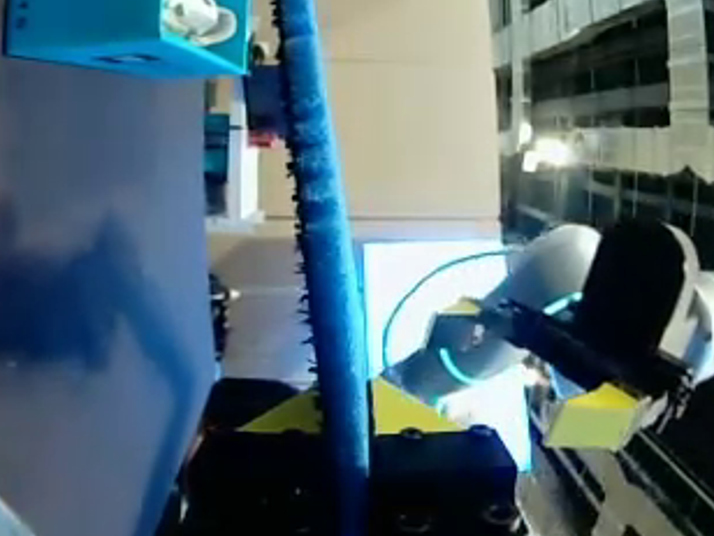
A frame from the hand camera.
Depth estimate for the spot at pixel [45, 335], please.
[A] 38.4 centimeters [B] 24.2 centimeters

A

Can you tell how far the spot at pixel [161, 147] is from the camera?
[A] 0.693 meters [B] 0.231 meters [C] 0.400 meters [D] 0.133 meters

A

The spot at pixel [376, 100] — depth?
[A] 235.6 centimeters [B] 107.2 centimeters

A

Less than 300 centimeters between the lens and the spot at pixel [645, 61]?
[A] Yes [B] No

B

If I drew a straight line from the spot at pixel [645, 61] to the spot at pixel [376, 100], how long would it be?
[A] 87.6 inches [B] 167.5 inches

B

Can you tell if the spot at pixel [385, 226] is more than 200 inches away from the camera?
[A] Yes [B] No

B

